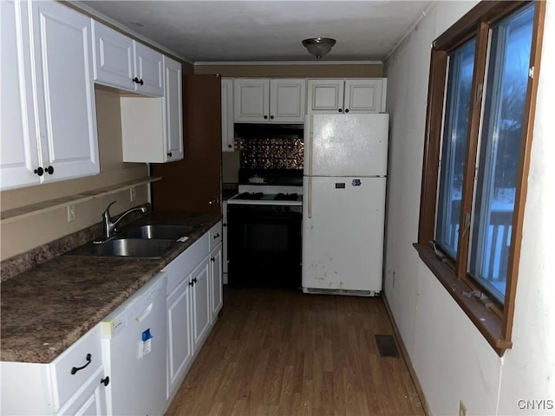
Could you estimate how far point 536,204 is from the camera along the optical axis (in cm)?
125

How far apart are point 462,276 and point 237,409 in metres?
1.42

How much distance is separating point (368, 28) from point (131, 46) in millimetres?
1593

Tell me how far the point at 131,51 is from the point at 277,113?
1.98m

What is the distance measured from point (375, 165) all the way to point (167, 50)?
212 centimetres

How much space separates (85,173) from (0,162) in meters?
0.57

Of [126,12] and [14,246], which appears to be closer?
[14,246]

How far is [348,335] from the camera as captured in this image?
333cm

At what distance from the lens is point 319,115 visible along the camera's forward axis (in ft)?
12.5

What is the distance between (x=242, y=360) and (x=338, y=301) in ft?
4.44

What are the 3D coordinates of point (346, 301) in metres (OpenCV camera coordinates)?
(0.64, 0.86, 4.03)

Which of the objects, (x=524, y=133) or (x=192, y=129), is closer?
(x=524, y=133)

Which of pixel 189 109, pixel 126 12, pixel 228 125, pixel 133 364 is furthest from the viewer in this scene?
pixel 228 125

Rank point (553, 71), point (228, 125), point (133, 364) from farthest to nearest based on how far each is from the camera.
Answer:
point (228, 125)
point (133, 364)
point (553, 71)

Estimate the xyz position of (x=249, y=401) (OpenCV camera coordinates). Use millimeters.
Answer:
(-163, 1119, 2516)

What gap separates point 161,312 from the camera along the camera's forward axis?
2162mm

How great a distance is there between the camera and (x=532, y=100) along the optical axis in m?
1.26

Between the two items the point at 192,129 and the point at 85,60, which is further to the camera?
the point at 192,129

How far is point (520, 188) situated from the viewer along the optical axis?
1.32 metres

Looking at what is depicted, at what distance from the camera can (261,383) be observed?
8.84 ft

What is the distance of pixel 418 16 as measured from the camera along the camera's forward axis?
2738 millimetres

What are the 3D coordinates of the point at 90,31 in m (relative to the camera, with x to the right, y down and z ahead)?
(-0.89, -0.84, 2.07)

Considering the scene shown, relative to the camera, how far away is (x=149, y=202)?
367 centimetres
